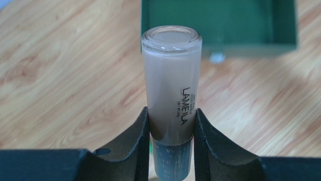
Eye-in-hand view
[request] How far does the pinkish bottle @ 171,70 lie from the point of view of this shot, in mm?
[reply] 99
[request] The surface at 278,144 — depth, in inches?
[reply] 15.8
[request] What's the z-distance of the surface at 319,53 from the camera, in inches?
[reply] 15.6
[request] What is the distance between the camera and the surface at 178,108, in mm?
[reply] 112
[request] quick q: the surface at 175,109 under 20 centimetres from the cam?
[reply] yes
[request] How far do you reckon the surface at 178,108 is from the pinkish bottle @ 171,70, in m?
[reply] 0.024
